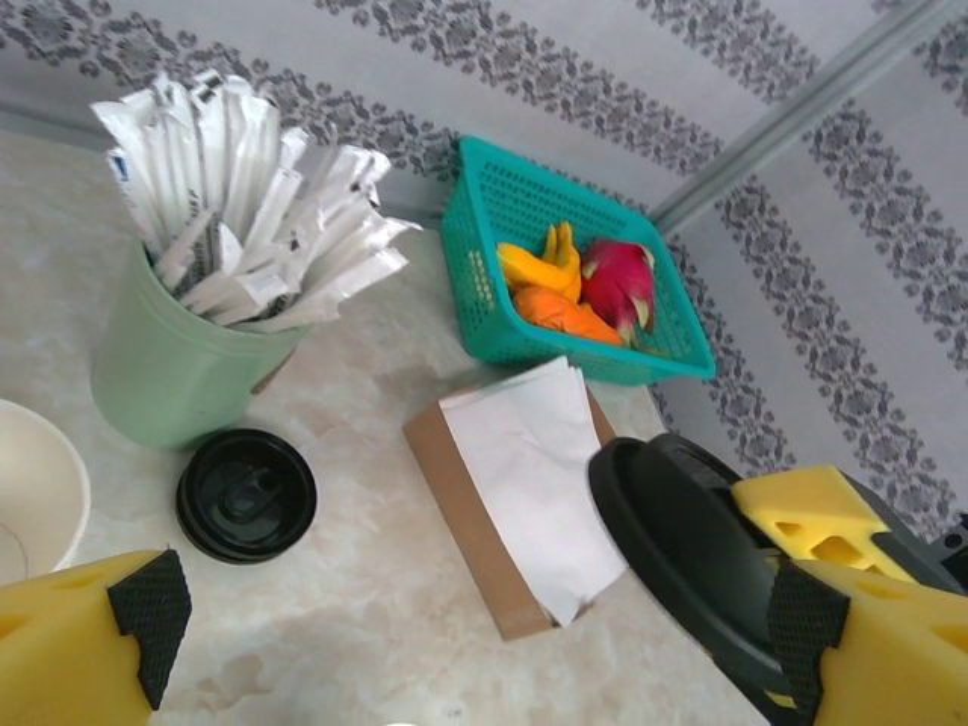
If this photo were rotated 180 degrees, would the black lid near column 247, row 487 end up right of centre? yes
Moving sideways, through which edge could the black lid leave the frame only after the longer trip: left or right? right
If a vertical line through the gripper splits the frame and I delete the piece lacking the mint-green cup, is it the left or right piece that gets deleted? right
